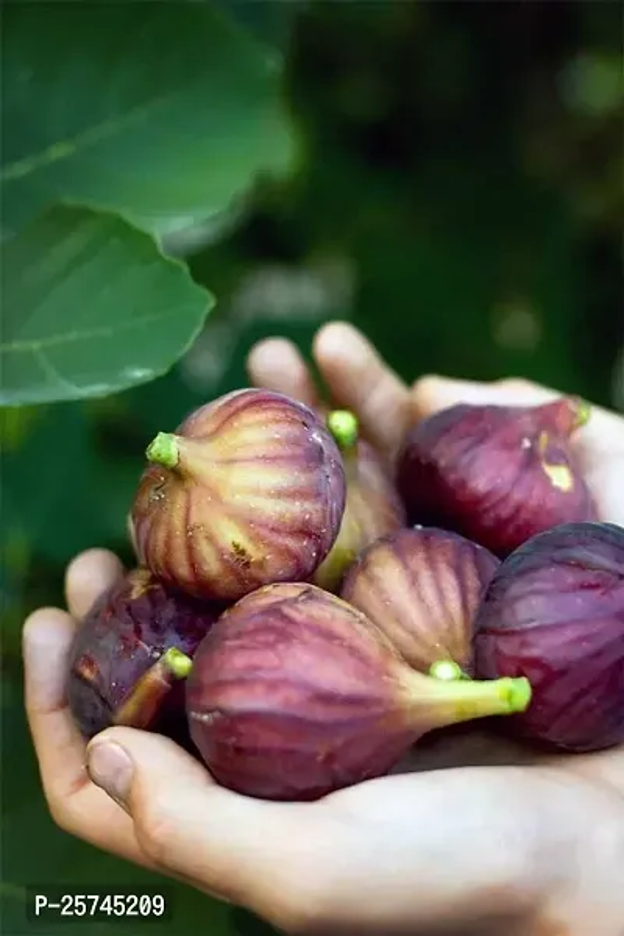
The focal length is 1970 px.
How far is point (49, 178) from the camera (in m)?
0.534
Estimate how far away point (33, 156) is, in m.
0.535
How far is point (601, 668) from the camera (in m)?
0.439
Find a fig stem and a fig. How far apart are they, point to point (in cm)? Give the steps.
Fig stem: pixel (462, 699), depth ≈ 42.1 cm
Fig: pixel (317, 696), depth ≈ 41.4 cm
Gap in the image plane ≈ 3.1 cm
Depth gap = 42.1 - 41.4 = 0.7 cm
Total distance = sqrt(gap in the image plane^2 + depth gap^2) = sqrt(3.1^2 + 0.7^2) = 3.2 cm
